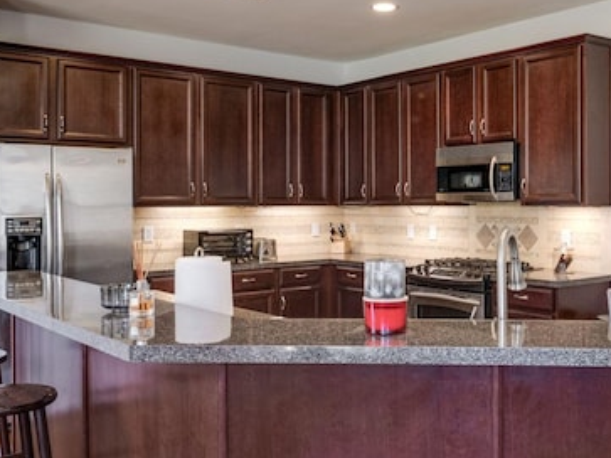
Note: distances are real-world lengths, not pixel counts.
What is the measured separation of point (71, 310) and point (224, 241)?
3306mm

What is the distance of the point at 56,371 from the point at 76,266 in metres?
1.77

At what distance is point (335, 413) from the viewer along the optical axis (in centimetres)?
185

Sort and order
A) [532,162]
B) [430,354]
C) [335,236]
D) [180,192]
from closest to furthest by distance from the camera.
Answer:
[430,354], [532,162], [180,192], [335,236]

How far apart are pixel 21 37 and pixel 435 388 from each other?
4335mm

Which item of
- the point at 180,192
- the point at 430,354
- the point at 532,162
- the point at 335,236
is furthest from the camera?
the point at 335,236

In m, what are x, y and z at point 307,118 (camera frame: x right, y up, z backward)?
(0.02, 0.92, -6.19)

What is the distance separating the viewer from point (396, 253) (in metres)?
6.21

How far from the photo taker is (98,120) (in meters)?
5.17

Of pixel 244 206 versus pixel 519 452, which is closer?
pixel 519 452

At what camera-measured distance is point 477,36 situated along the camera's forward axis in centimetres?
533

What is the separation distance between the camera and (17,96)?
4.86m

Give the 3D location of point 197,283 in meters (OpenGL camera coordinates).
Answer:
(-0.35, -0.18, -2.54)

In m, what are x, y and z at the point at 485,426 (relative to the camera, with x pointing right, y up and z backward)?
(0.43, -0.47, -1.74)

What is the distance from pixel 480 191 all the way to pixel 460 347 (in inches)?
133

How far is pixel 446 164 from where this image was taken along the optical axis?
5147 millimetres

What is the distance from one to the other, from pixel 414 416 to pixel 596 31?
3541 millimetres

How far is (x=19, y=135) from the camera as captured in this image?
4881mm

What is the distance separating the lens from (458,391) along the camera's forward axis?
1752mm

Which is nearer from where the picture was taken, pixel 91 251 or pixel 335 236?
pixel 91 251

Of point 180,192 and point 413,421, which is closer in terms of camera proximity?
point 413,421

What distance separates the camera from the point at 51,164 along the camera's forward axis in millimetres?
4619

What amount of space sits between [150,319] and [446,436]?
92cm
